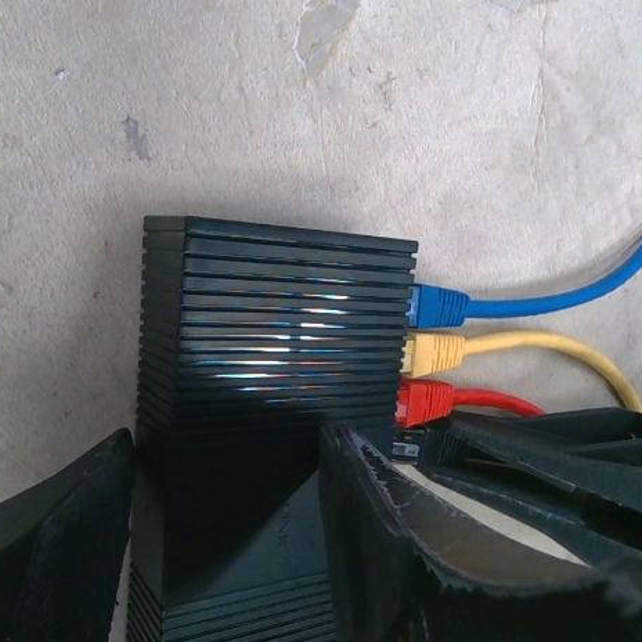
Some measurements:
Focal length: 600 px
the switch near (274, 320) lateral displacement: 1.0 centimeters to the right
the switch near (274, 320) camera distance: 13.7 centimeters
